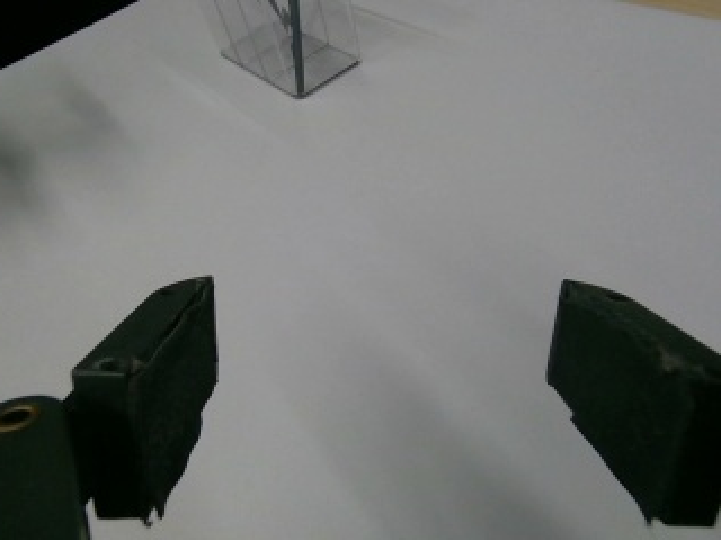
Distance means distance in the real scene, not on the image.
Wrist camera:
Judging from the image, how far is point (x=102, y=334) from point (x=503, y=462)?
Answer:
approx. 19.6 centimetres
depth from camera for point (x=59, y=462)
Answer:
approx. 5.3 centimetres
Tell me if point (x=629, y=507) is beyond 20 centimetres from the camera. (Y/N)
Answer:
N
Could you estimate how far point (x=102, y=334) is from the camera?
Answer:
approx. 24.1 centimetres
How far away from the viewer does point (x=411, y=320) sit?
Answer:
approx. 21.0 centimetres
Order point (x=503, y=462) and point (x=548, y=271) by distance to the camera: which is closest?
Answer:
point (x=503, y=462)
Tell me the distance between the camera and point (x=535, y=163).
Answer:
approx. 25.4 centimetres
